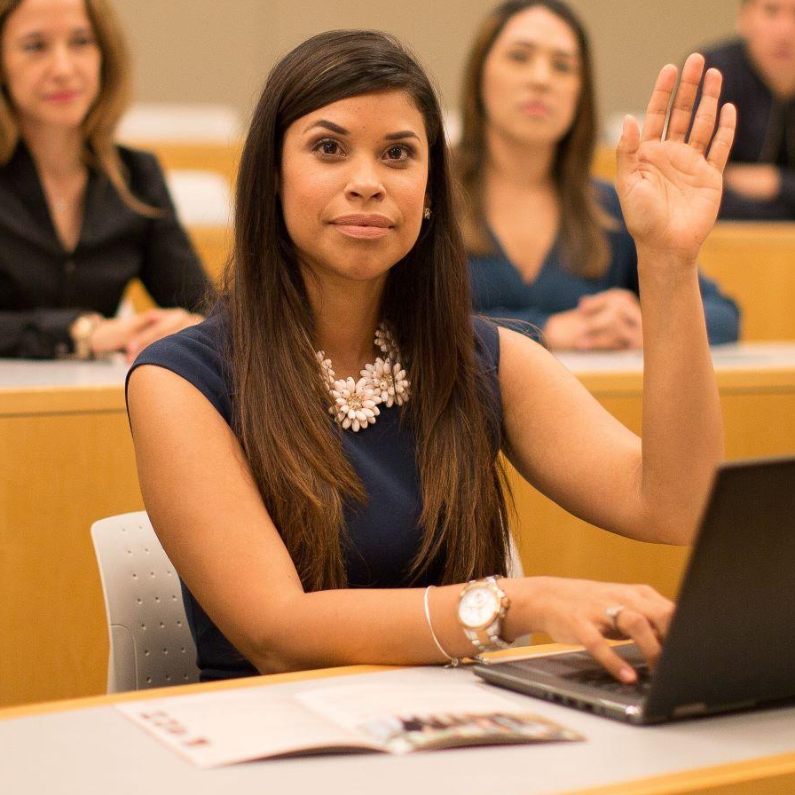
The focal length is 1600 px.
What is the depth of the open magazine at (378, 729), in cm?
126.0
